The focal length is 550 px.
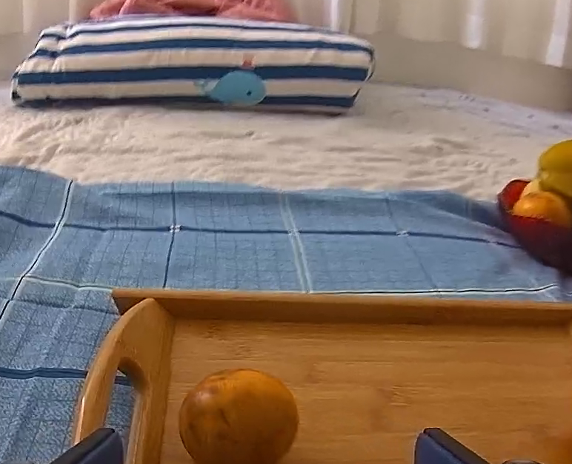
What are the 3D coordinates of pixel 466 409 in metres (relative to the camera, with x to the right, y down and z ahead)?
(0.107, 0.102, 0.301)

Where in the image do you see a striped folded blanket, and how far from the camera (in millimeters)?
(194, 64), 1013 millimeters

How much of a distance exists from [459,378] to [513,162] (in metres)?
0.671

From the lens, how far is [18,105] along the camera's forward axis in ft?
3.424

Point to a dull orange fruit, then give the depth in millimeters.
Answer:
[238, 421], 224 millimeters

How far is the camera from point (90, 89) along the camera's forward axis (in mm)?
1018

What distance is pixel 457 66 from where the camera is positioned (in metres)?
1.611

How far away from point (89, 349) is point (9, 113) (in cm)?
86.0

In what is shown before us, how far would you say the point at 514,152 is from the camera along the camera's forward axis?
96.7cm

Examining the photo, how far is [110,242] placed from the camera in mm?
459

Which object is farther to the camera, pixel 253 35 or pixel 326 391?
pixel 253 35

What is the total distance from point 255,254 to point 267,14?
1.043 meters

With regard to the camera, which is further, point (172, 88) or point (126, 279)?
point (172, 88)

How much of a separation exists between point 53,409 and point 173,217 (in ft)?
0.911

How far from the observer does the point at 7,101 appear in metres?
1.102

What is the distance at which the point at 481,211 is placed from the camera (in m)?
0.609

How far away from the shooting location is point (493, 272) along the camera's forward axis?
0.493 meters

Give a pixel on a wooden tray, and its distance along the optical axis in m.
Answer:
(387, 353), 0.347 m

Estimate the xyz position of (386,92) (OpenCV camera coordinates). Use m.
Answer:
(0.259, -0.366, 1.396)

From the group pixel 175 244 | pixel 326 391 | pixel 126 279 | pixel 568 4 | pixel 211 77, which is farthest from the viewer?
pixel 568 4
